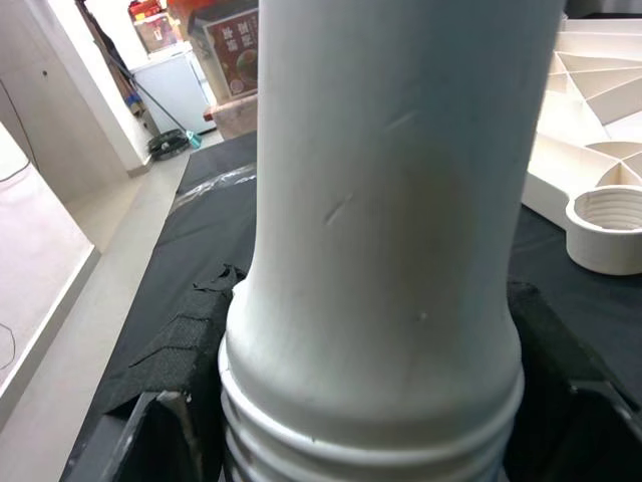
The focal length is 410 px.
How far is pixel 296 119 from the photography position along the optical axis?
0.172 ft

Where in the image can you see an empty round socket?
(607, 230)

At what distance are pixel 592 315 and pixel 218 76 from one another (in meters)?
1.125

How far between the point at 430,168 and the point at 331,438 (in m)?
0.038

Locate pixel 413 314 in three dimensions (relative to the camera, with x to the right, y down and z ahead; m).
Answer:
(0.012, 0.010, 0.056)

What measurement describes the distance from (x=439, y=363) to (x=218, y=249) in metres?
0.411

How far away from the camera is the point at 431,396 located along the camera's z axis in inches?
2.19

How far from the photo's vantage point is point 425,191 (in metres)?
0.051

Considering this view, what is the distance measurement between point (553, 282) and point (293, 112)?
0.892 ft

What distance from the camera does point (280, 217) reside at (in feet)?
0.190

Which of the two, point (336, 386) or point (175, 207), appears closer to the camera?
point (336, 386)

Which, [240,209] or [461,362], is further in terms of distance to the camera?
[240,209]

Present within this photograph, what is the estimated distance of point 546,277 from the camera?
27.6cm

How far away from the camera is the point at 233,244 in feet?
1.457

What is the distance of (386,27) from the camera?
45 millimetres

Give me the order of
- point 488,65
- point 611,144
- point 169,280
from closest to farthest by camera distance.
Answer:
point 488,65 → point 611,144 → point 169,280

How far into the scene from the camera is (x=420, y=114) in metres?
0.048

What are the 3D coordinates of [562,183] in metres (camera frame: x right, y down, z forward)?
(0.190, -0.047, 0.324)
